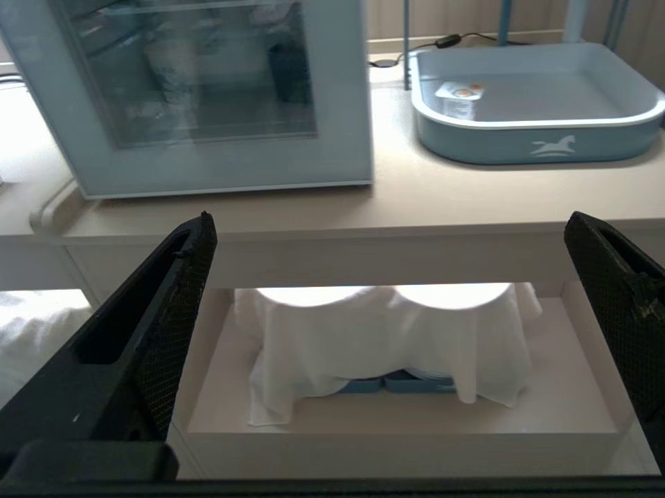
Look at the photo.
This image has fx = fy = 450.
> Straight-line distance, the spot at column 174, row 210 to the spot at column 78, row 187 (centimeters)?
13.9
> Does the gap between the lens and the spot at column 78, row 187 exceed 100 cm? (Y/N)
N
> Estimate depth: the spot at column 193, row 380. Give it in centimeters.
91.4
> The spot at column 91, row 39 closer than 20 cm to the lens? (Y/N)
N
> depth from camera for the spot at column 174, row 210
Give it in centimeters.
57.8
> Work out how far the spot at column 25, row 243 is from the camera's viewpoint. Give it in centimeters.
57.9
